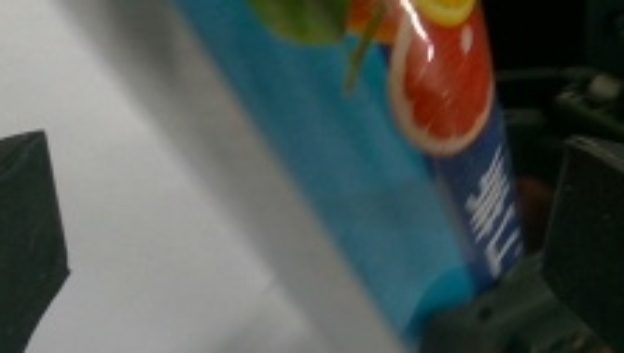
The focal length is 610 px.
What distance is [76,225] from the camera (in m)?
0.224

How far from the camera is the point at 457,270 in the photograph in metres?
0.130

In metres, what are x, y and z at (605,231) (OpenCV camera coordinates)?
(0.041, 0.008, 0.087)

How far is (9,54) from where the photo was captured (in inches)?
9.96

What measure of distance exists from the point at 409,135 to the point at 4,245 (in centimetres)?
6.8

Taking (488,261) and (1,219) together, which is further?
(488,261)

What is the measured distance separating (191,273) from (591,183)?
195 mm

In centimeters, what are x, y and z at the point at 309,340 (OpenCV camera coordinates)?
(-0.2, 7.9, 29.0)

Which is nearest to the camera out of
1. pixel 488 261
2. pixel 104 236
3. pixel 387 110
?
pixel 387 110

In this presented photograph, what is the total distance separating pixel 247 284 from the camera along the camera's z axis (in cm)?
28.0

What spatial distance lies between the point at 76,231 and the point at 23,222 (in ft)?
0.492

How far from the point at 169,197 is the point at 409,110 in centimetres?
18.8

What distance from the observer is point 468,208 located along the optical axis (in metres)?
0.121

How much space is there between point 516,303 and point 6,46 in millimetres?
229

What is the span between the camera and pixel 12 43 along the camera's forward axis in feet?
0.847

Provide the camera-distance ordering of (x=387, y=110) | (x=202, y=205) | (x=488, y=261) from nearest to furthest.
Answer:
(x=387, y=110) → (x=488, y=261) → (x=202, y=205)

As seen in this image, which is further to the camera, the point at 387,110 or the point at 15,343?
the point at 387,110

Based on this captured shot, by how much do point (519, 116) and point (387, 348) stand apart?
0.092 m

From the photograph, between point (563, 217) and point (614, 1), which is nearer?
point (563, 217)

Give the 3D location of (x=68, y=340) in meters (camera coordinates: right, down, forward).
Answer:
(-0.080, 0.054, 0.191)

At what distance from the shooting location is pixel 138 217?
9.93 inches

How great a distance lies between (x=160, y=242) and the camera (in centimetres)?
25.3

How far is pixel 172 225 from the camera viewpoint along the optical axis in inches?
10.44
